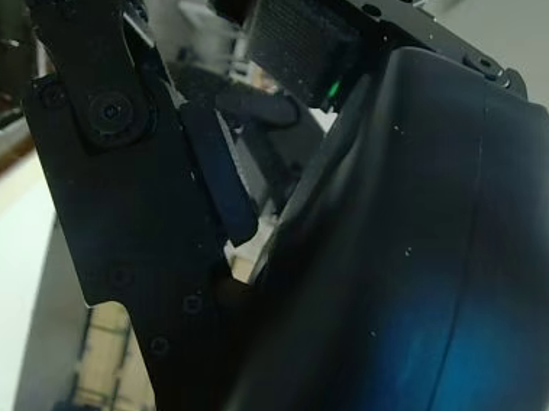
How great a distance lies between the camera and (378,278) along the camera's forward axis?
0.058 m

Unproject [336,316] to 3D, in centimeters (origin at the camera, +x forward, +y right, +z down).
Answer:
(5.8, 0.8, 1.4)

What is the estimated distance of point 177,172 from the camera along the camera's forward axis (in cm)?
7.4

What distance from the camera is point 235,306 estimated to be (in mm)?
74

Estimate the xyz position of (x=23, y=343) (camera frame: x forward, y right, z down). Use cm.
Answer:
(56.6, -31.8, 17.4)

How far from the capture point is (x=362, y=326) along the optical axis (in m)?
0.057

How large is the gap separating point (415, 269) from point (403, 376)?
0.50 inches

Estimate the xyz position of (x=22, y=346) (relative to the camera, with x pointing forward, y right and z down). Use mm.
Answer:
(564, -319, 177)

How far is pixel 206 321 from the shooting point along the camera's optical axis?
74 millimetres

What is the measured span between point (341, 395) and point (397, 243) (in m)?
0.020

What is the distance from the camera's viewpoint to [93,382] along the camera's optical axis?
2.829 m

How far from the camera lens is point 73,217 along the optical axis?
72 millimetres

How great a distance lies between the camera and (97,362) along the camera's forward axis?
9.249 feet

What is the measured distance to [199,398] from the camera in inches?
2.89
